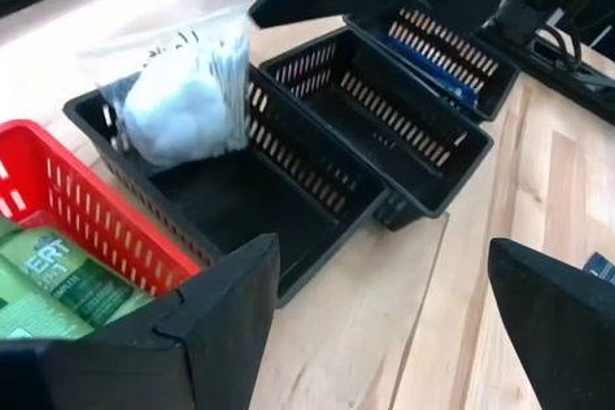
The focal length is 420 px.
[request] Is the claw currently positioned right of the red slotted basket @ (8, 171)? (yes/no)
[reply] Yes.
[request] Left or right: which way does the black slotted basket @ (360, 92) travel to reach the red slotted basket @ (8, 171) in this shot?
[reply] Left.
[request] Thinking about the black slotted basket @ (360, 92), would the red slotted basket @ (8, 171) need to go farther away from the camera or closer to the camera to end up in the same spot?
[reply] Farther.
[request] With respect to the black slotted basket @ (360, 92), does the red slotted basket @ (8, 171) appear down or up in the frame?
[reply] Down.
